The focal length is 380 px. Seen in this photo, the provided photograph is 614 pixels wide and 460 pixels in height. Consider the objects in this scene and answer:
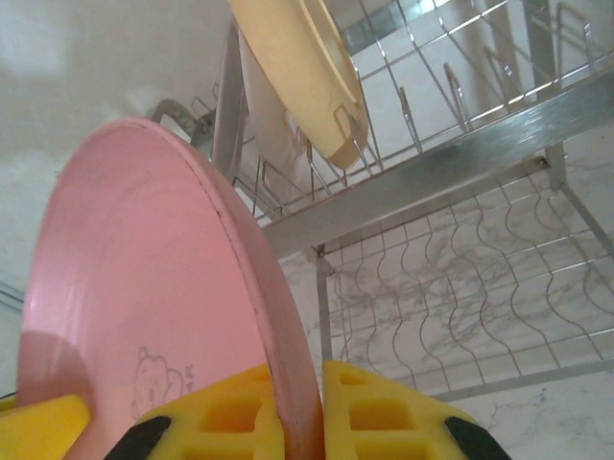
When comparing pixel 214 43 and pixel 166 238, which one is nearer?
pixel 166 238

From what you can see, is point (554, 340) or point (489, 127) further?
point (554, 340)

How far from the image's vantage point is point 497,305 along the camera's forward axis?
0.497 metres

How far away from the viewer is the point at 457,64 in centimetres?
49.3

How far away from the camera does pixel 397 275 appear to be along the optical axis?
23.91 inches

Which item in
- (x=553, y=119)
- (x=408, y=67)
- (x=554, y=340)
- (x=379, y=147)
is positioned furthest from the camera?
(x=379, y=147)

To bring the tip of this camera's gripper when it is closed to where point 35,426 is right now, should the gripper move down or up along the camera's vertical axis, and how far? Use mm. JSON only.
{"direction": "down", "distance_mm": 46}

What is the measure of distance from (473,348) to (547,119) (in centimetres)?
37.0

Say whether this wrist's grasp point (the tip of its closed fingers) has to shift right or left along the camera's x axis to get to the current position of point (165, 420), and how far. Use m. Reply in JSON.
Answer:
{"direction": "left", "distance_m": 0.024}

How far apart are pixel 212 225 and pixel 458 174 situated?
15.2 centimetres

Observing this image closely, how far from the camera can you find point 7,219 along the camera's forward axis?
2.152 ft

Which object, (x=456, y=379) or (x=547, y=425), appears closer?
(x=547, y=425)

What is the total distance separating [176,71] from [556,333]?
0.563 m

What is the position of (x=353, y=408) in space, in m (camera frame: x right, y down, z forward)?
(0.009, 0.033, 0.070)

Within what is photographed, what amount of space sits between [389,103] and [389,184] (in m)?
0.353

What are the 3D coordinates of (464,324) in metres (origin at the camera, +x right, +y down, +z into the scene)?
(0.213, 0.123, 0.506)

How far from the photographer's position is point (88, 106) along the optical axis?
1.655 feet

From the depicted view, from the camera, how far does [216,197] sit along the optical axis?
0.077 metres

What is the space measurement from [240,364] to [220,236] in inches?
1.51

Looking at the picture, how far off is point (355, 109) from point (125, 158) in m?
0.156

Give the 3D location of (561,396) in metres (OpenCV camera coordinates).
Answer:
(0.276, 0.177, 0.404)

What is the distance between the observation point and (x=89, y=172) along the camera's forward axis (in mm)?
150

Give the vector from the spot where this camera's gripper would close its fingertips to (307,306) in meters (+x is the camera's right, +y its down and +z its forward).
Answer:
(0.001, 0.094, 0.579)

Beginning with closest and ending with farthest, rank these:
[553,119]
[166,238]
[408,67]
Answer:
[166,238] < [553,119] < [408,67]

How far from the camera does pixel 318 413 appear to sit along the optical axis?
7.1cm

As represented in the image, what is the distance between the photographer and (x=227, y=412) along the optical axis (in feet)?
0.232

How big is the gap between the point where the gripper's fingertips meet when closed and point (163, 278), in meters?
0.074
